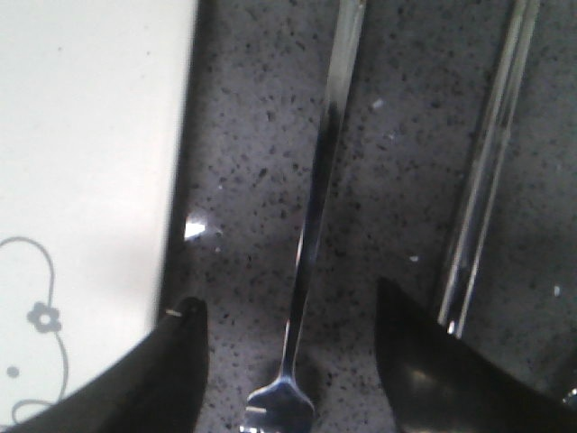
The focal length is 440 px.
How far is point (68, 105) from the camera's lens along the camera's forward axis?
0.487 ft

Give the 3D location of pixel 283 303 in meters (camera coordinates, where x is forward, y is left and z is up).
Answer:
(0.158, 0.001, -0.035)

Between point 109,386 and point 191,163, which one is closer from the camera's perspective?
point 109,386

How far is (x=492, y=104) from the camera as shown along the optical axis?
15.0cm

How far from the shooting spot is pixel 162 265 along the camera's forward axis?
15.6 cm

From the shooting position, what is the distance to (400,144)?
0.152 meters

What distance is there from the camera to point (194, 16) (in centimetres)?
14.3

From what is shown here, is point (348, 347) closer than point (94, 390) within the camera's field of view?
No

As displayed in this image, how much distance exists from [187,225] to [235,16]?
0.071 m

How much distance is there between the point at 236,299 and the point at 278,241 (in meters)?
0.025

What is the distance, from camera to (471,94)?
0.150m

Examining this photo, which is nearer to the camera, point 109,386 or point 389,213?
point 109,386

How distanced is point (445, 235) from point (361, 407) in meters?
0.069

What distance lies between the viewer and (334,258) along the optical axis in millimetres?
156

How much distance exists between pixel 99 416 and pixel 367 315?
10.9 centimetres

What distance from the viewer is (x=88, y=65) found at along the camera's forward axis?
14.7 centimetres

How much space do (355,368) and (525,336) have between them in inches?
2.42

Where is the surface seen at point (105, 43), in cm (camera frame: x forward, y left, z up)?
(14.6, 5.9, 5.3)

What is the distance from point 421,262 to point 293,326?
0.166 ft

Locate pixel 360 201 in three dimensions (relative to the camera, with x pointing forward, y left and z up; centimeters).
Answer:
(15.4, -2.6, 0.2)

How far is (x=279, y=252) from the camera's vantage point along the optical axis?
156 millimetres
